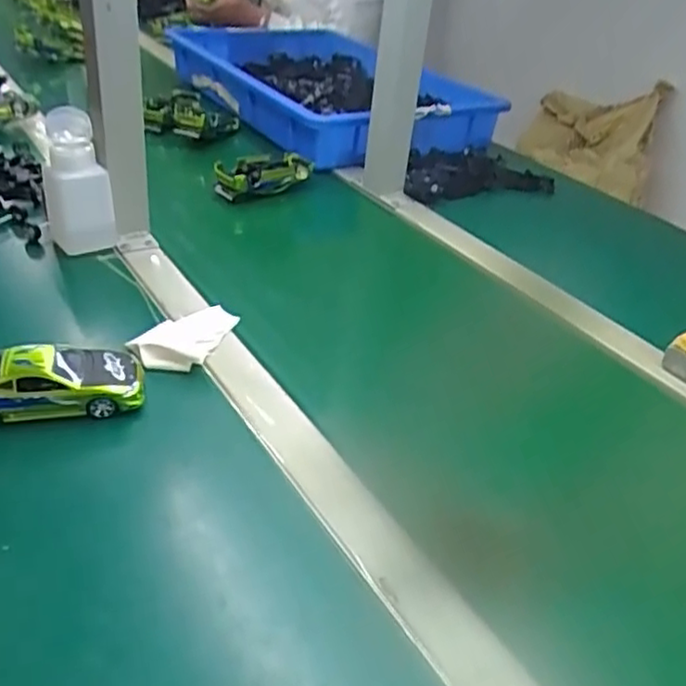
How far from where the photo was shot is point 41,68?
1.313m

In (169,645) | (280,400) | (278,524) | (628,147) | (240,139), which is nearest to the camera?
(169,645)

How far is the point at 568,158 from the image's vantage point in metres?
1.610

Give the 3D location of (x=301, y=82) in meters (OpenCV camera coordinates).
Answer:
(-0.070, -0.446, 1.148)

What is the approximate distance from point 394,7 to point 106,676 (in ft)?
2.286

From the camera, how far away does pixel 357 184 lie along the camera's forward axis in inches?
34.85

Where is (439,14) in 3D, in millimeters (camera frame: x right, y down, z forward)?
(369, -1252, 2559)

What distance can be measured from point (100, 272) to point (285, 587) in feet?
1.325

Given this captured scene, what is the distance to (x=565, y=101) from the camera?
1.688 m

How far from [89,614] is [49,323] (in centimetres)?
34.7

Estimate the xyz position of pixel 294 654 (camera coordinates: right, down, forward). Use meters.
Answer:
(-0.025, 0.161, 0.347)

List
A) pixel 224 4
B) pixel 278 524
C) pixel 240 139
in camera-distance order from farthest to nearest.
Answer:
pixel 224 4, pixel 240 139, pixel 278 524

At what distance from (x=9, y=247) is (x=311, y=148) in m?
0.421

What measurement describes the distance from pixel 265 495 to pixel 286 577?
5.9 centimetres

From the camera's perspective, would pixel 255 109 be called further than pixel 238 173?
Yes

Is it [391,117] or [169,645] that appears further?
[391,117]

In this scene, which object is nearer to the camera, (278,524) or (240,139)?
(278,524)

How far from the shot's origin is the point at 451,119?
3.191 feet

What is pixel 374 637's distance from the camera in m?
0.354

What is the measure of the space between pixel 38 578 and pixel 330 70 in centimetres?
115.6

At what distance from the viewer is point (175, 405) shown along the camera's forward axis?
1.652 ft

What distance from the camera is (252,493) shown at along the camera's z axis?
42.4cm

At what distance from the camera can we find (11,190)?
29.30 inches
